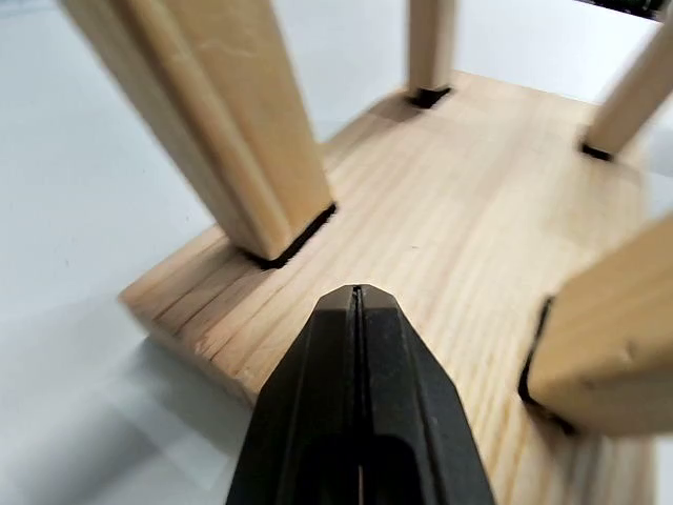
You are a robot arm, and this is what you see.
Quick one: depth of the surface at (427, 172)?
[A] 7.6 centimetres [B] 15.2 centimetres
[B]
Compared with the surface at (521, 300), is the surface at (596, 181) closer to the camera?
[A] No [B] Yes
[A]
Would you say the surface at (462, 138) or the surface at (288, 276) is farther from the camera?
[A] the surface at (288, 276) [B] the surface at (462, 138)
[B]
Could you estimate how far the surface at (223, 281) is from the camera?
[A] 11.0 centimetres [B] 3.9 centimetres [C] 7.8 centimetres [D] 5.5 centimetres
[A]
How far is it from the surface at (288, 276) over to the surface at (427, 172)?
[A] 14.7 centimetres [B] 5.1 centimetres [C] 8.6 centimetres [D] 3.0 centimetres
[C]
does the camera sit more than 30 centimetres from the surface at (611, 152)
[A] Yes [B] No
[B]
